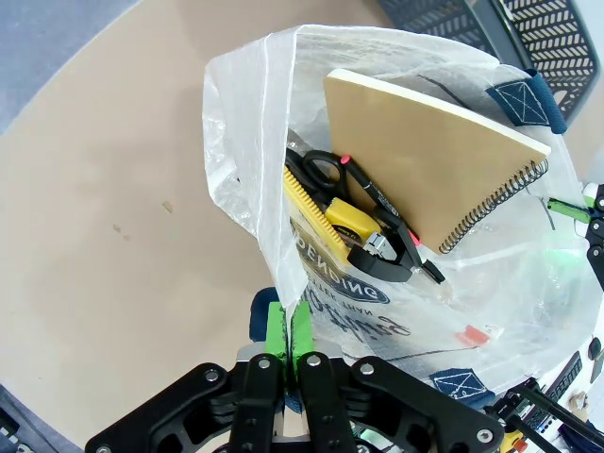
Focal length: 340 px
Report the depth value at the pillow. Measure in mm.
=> I can't spot any pillow.
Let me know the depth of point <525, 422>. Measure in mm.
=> 745 millimeters
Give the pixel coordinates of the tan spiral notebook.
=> <424, 161>
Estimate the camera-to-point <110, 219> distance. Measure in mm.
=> 314 millimeters
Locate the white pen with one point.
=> I can't answer that: there isn't a white pen in the photo.
